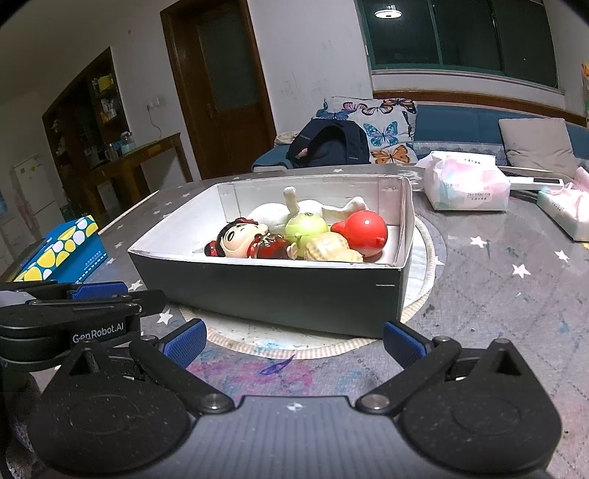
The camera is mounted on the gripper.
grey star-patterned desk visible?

Yep

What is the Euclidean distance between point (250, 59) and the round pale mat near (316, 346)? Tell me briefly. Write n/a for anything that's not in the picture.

Roughly 98.6 inches.

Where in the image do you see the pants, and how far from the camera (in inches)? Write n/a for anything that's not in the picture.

n/a

